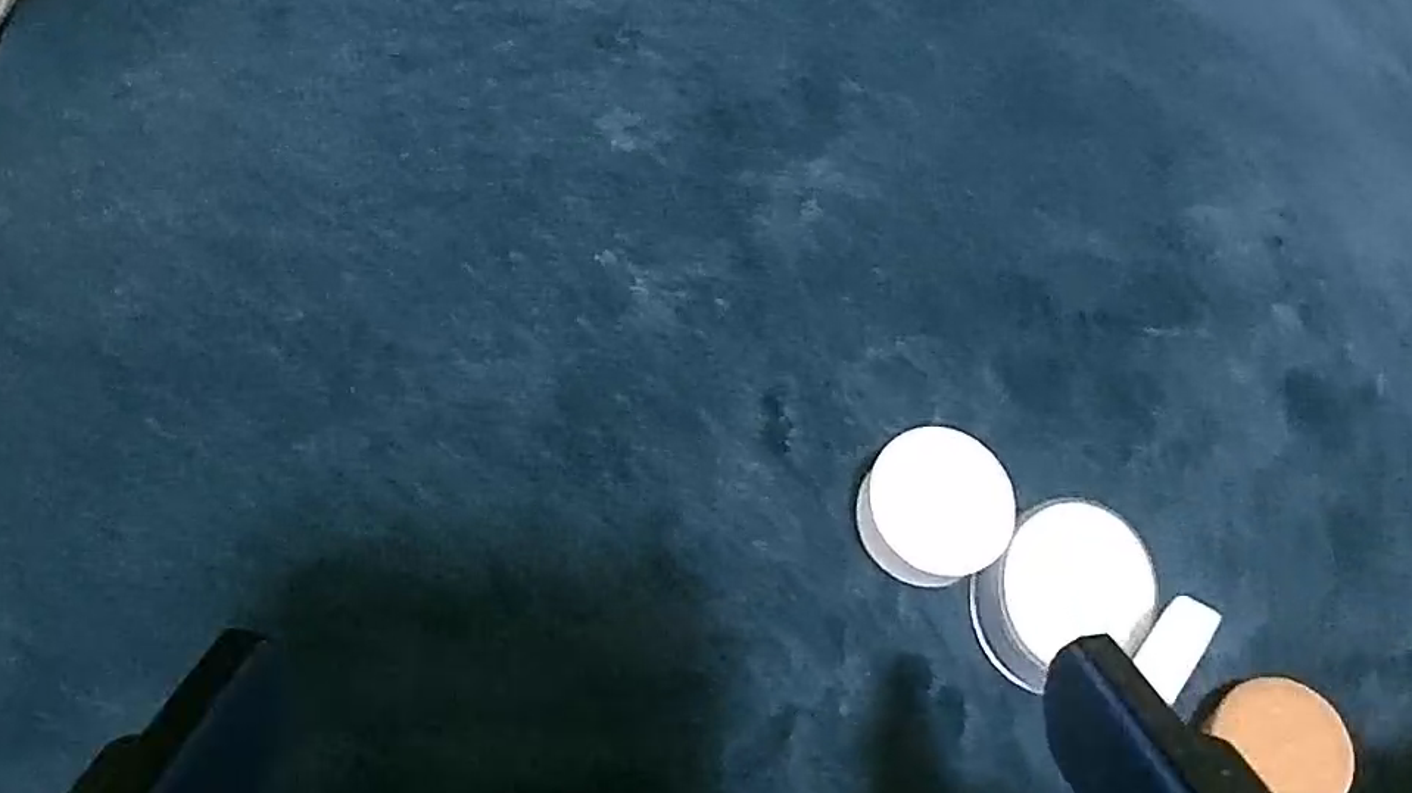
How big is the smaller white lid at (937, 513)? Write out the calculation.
Physical span: about 2.8 cm
Edge pixels: (905, 433), (963, 577)
Span in the image = sqrt((963 - 905)^2 + (577 - 433)^2) = 155 px
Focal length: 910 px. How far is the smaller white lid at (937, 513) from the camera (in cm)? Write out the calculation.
Depth = focal length * physical span / span in the image = 910 * 2.8 / 155 = 16.4 cm
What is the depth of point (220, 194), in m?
0.18
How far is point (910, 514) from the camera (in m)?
0.16
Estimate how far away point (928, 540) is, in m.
0.15
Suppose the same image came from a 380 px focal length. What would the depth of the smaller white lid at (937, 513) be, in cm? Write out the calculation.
Depth = focal length * physical span / span in the image = 380 * 2.8 / 155 = 6.9 cm
